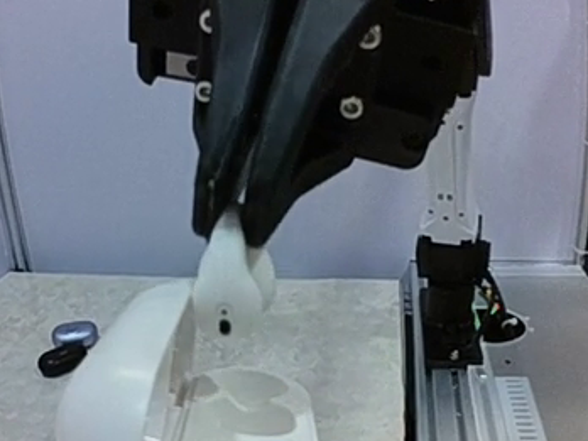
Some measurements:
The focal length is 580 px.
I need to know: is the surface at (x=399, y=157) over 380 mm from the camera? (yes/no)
no
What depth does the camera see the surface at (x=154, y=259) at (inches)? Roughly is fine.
about 39 in
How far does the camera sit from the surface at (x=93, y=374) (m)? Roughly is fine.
about 0.07 m
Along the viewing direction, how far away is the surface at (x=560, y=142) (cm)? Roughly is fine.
about 83 cm
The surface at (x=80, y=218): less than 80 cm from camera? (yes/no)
no
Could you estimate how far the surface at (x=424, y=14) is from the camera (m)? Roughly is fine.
about 0.16 m
